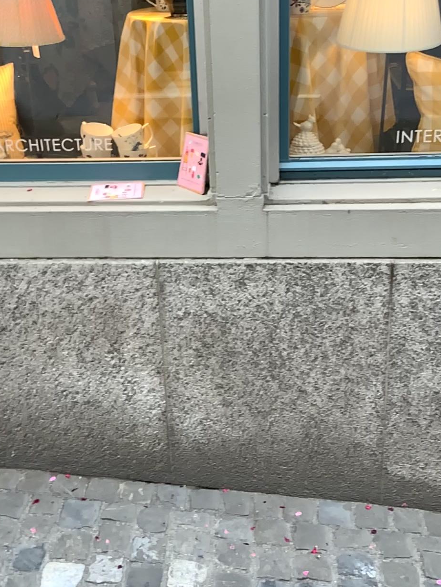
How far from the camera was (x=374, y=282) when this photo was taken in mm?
2016

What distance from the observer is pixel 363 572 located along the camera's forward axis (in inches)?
80.7

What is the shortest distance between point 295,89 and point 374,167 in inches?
15.0

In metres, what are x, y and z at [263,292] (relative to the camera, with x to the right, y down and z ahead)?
(0.12, 0.00, 2.05)

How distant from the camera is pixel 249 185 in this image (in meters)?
1.97

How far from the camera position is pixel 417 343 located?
2072 millimetres

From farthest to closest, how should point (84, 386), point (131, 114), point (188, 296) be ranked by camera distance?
1. point (131, 114)
2. point (84, 386)
3. point (188, 296)

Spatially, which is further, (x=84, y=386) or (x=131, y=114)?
(x=131, y=114)

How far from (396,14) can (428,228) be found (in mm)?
555

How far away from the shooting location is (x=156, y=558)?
6.75 feet

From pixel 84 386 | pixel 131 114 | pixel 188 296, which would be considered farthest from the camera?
pixel 131 114

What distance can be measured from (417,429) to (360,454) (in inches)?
7.1

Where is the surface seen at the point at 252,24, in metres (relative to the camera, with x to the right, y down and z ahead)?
(0.08, -0.66, 1.84)

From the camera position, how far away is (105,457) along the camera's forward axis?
231 cm

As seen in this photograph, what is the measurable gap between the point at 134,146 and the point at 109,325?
22.7 inches

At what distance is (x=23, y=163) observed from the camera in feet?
7.23

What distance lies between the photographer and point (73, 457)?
7.61ft

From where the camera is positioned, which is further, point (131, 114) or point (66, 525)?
point (131, 114)

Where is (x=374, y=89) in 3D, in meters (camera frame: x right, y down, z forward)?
(0.49, -0.64, 2.38)

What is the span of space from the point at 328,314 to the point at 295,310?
0.09 meters

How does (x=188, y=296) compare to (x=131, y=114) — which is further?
(x=131, y=114)

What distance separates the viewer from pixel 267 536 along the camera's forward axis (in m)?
2.15

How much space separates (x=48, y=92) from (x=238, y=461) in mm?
2232
